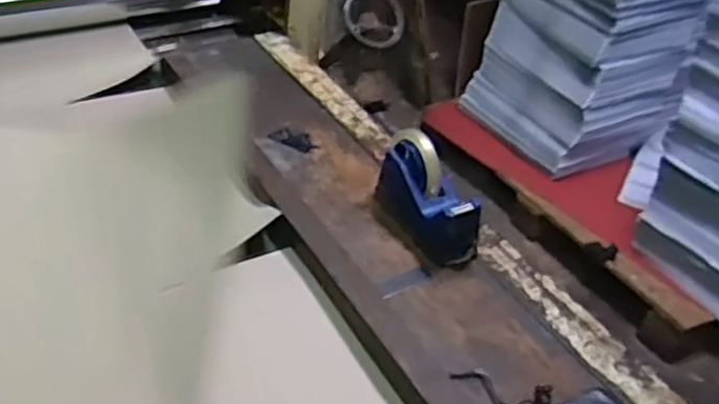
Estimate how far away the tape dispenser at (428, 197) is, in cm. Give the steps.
Edges: (386, 149), (473, 258)
Actual size: about 17.7 cm
Size in pixels = sqrt((473 - 386)^2 + (258 - 149)^2) = 139 px
Focal length: about 720 px
Distance = focal length * actual size / size in pixels = 720 * 17.7 / 139 = 91.7 cm
